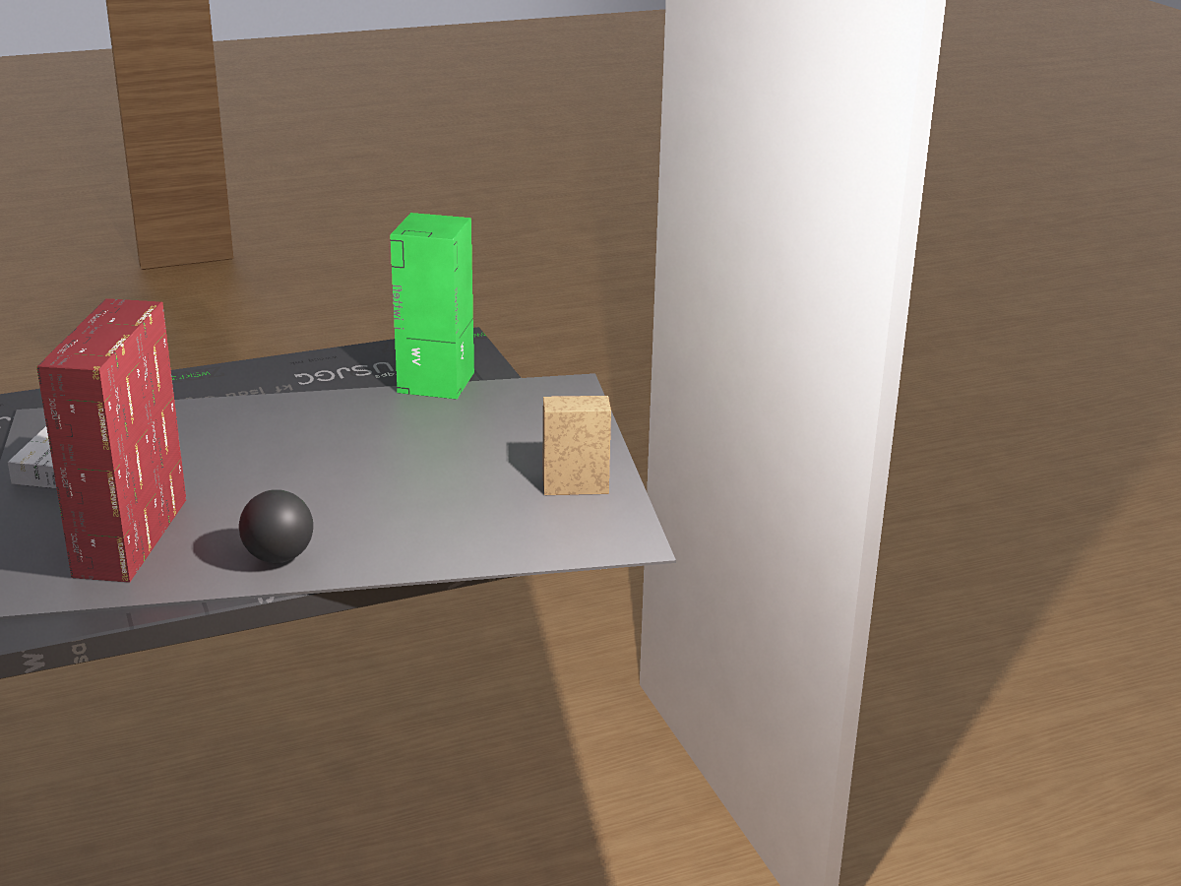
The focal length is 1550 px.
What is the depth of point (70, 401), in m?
1.306
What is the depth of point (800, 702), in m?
1.791
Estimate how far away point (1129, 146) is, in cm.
475.4
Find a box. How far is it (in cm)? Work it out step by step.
Pixel: (576, 445)
Edge pixels: (577, 396), (577, 494)
Span in the image = 494 − 396 = 98 px
Real span ≈ 10.0 cm
Distance from the camera = focal length × real span ÷ span in the image = 1550 × 10.0 ÷ 98 = 158.2 cm
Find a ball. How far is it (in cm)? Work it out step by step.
Pixel: (276, 526)
Edge pixels: (239, 526), (313, 526)
Span in the image = 313 − 239 = 74 px
Real span ≈ 6.5 cm
Distance from the camera = focal length × real span ÷ span in the image = 1550 × 6.5 ÷ 74 = 136.1 cm
